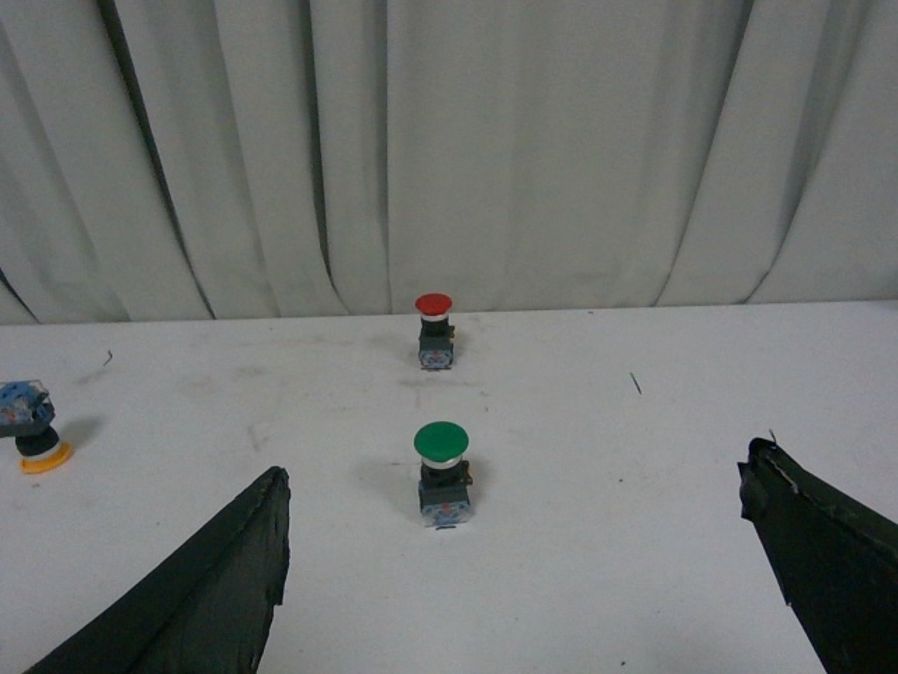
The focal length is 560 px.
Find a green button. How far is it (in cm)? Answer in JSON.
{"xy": [441, 441], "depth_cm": 39.2}
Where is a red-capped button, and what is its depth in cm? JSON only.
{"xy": [435, 302], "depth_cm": 57.6}
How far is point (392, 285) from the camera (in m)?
0.686
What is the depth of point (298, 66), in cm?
53.2
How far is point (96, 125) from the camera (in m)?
0.564
